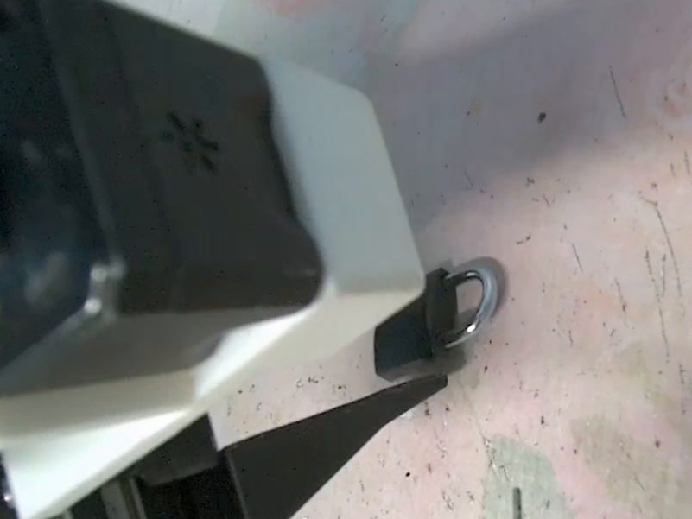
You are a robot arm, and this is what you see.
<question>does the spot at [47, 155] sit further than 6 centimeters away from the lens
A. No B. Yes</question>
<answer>B</answer>
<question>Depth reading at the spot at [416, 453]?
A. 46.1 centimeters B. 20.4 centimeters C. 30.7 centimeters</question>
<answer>B</answer>
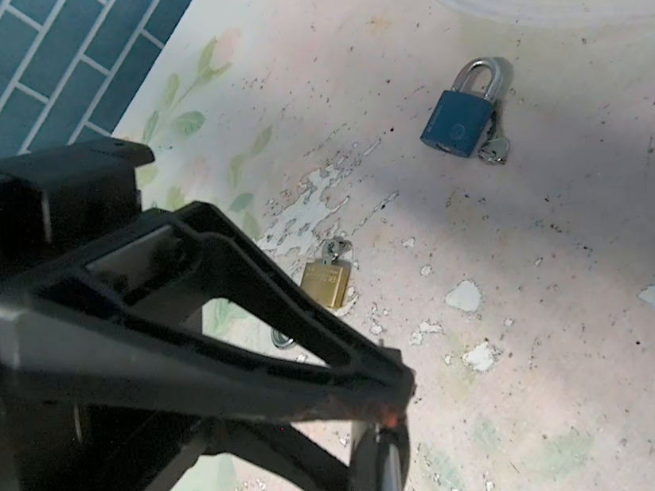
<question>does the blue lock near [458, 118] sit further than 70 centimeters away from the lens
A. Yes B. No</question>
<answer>B</answer>
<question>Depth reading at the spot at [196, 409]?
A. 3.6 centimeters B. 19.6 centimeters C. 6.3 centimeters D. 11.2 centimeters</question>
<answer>D</answer>
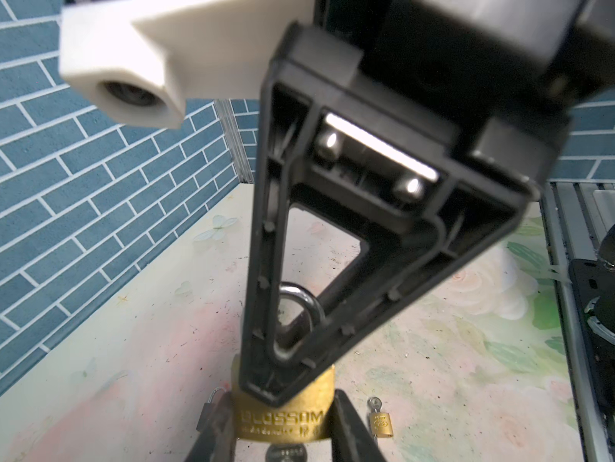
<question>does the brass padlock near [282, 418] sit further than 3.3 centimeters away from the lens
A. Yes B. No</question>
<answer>A</answer>
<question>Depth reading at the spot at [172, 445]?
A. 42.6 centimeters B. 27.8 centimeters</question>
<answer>B</answer>
